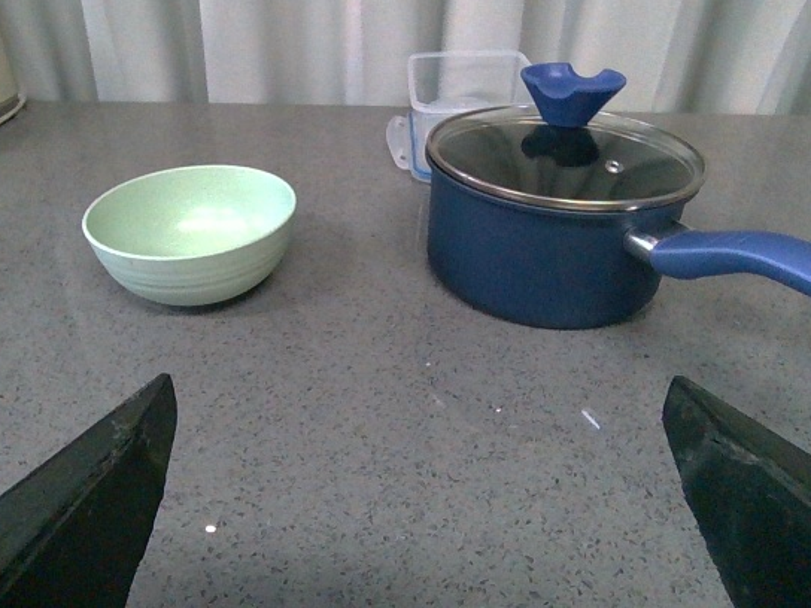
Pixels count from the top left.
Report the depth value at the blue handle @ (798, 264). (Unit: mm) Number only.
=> 253
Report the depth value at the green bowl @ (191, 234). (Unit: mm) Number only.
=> 439
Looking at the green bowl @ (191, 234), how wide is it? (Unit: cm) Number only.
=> 12.3
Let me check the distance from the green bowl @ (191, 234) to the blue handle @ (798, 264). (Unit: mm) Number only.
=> 365
